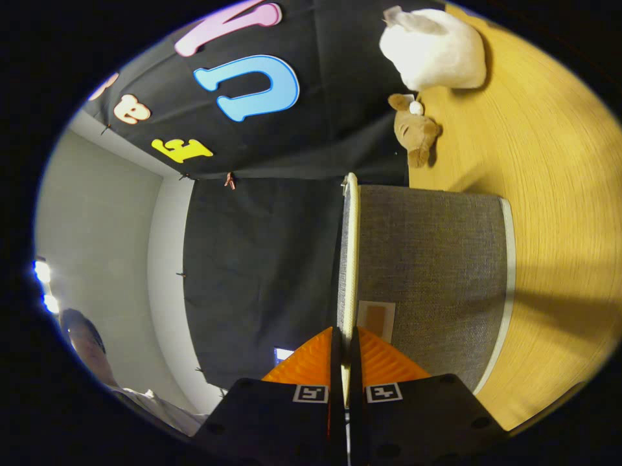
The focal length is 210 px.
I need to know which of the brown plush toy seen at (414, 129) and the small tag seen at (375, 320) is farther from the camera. brown plush toy
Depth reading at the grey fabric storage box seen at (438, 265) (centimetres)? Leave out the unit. 15.1
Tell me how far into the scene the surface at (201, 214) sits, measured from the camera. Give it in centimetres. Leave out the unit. 138.7
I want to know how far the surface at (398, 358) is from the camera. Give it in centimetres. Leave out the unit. 8.4
